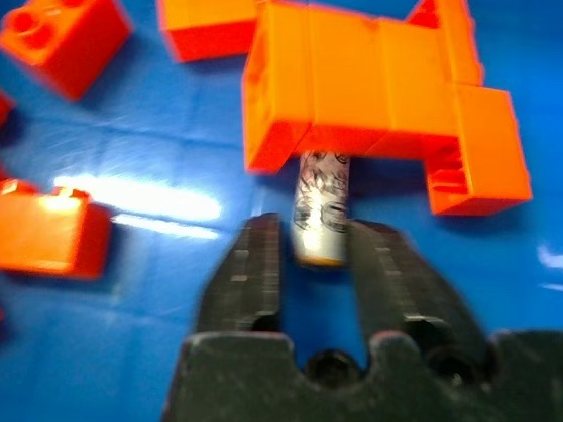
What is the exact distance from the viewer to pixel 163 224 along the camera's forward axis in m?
0.106

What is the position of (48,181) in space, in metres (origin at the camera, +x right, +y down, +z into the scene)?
(-0.064, -0.008, 0.110)

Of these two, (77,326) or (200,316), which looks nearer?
(200,316)

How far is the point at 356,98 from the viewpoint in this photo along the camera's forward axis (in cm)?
9.0

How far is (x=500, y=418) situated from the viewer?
49 millimetres

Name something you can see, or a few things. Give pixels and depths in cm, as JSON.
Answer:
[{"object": "battery", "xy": [321, 199], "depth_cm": 11.0}]

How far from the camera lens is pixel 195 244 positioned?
0.343 ft

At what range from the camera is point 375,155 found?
4.08 inches

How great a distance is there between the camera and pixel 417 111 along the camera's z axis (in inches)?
3.70

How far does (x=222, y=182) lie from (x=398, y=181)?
4.9 cm

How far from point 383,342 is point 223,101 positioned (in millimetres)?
84

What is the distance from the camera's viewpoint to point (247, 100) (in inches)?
4.10

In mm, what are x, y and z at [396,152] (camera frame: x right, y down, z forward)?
(29, -15, 102)

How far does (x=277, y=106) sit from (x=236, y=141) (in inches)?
1.26

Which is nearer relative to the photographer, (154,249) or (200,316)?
(200,316)

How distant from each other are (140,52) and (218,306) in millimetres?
89

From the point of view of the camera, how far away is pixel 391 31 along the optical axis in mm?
98
